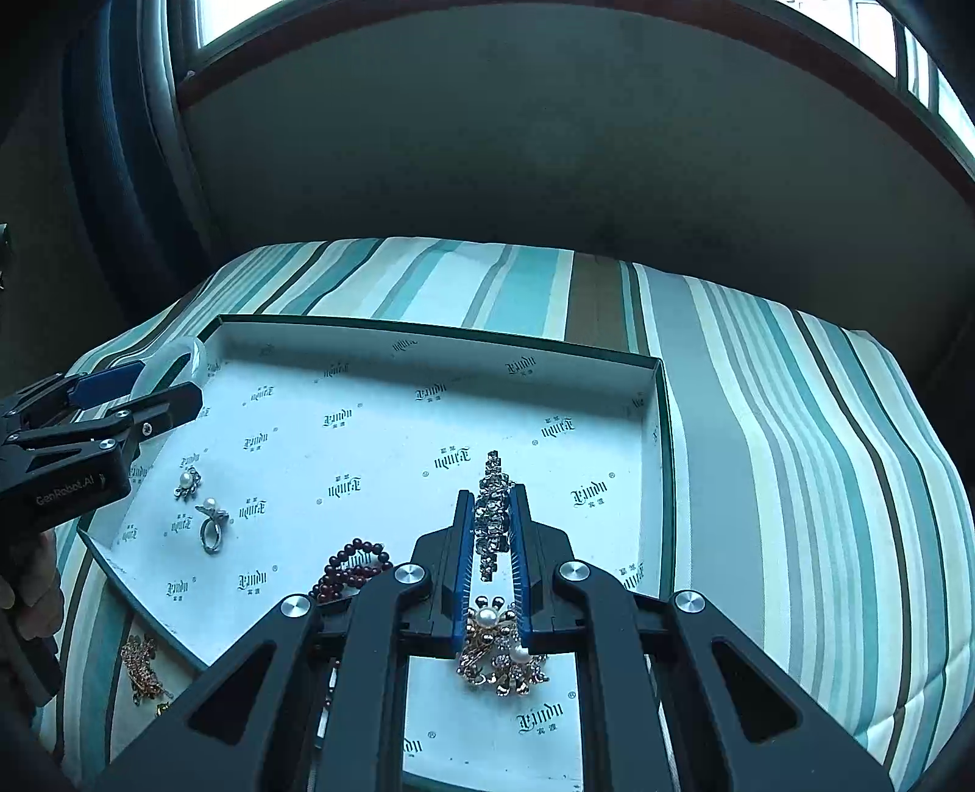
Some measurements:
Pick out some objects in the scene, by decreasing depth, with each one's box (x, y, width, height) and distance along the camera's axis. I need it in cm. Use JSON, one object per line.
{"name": "white shallow box", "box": [79, 316, 596, 474], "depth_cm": 20.3}
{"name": "silver pearl ring", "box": [195, 498, 34, 56], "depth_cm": 15.9}
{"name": "dark red bead bracelet", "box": [309, 538, 85, 66], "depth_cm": 15.0}

